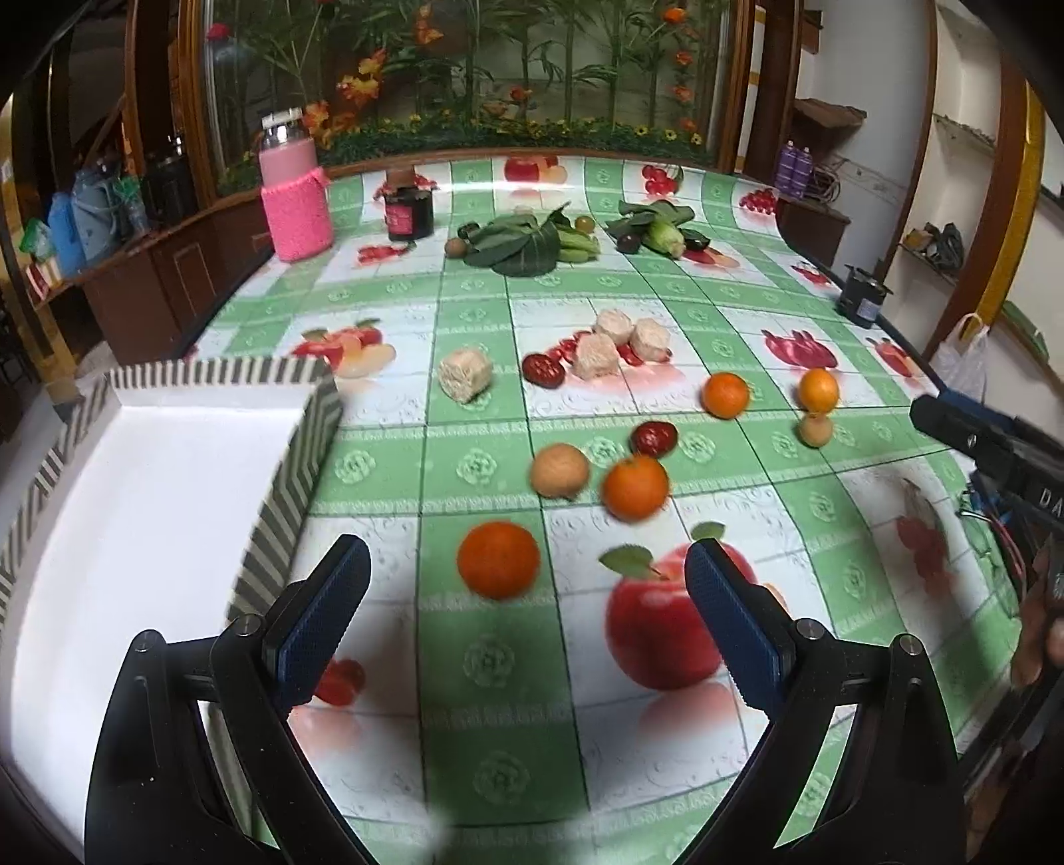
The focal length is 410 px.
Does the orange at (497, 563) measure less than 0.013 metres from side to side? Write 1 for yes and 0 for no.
0

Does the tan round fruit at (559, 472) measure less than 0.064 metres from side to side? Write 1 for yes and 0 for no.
1

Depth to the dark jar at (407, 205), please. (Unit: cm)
The distance from the camera to the dark jar at (407, 205) is 39.8 centimetres.

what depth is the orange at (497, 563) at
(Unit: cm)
The estimated depth of the orange at (497, 563) from the camera is 14.7 centimetres.

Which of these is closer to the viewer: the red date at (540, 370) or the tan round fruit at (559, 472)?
Of the two, the red date at (540, 370) and the tan round fruit at (559, 472), the one nearest the camera is the tan round fruit.

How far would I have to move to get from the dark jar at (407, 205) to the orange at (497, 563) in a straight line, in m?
The dark jar at (407, 205) and the orange at (497, 563) are 0.415 metres apart.

